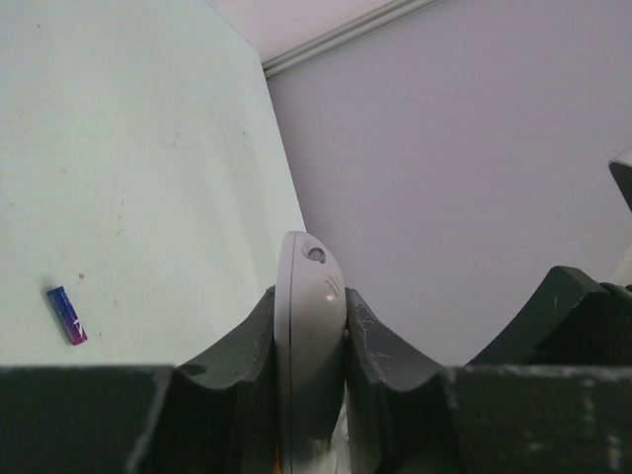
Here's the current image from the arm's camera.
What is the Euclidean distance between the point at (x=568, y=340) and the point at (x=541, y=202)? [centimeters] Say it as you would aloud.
sixty-six centimetres
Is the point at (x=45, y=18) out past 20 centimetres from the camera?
yes
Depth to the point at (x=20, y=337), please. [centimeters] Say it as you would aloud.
twenty-four centimetres
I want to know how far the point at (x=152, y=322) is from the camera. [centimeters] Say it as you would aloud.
thirty-five centimetres
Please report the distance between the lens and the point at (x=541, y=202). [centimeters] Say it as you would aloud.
seventy-one centimetres
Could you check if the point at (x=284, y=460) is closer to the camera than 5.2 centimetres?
no
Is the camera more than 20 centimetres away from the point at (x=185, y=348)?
yes
